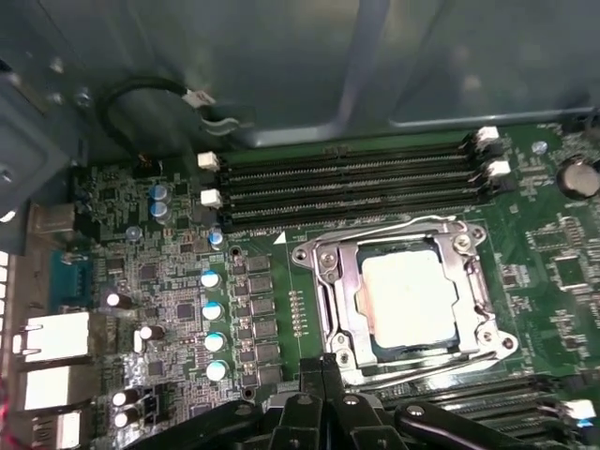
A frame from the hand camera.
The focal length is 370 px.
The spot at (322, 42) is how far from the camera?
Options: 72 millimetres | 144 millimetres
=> 144 millimetres
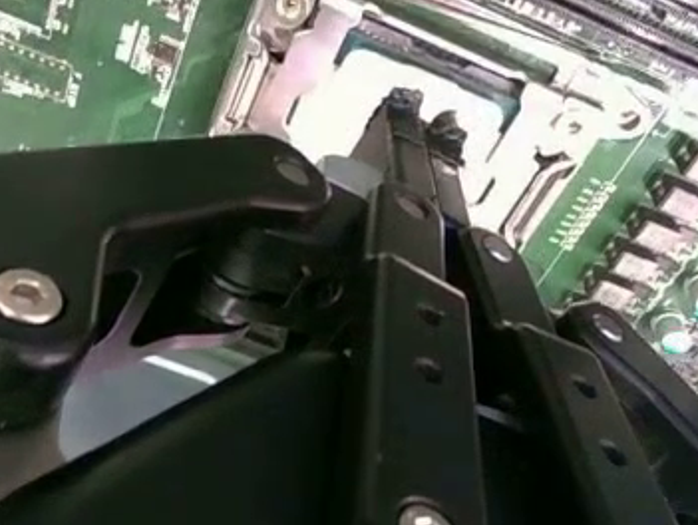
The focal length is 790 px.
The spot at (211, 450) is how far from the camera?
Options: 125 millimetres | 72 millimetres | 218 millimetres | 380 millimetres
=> 72 millimetres
